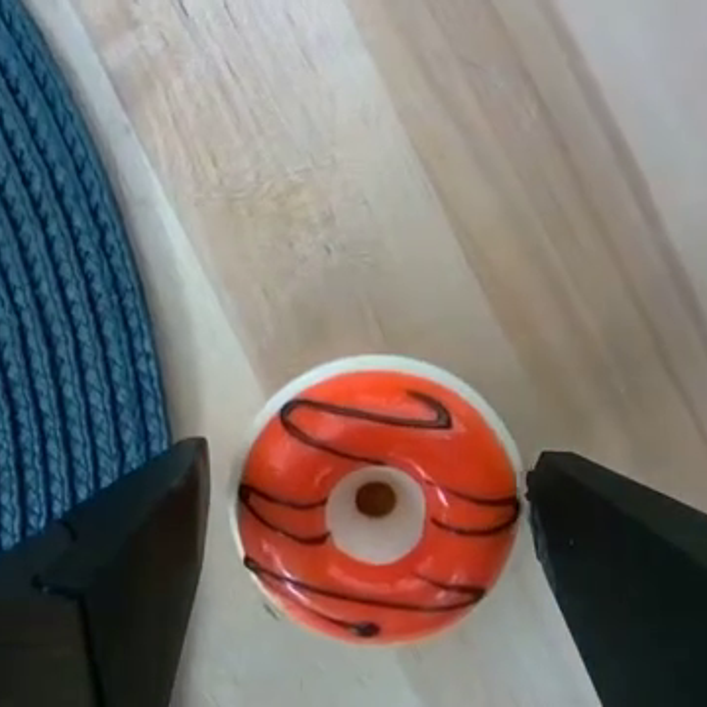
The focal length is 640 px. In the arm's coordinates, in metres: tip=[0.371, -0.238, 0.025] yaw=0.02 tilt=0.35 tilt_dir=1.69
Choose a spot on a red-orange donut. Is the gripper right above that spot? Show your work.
Red-orange donut: pixel (380, 421)
Going straight down, the gripper lands at: (376, 471)
Offset right in the picture ≈ 0.000 m
Offset up in the picture ≈ 0.009 m
Picture right, in the arm's axes = (cos(yaw), sin(yaw)) = (cos(0.02), sin(0.02)) = (1.000, 0.020)
Picture up, in the arm's axes = (-sin(yaw), cos(yaw)) = (-0.020, 1.000)
Move = offset right * picture right + offset up * picture up = 0.000 * (1.000, 0.020) + 0.009 * (-0.020, 1.000) = (0.000, 0.009) m
Target = tip + move = (0.371, -0.238) + (0.000, 0.009) = (0.371, -0.229) m
Length of the move = sqrt(0.000^2 + 0.009^2) = 0.009 m
Lined up (within 0.02 m)? 0.009 < 0.02, so yes
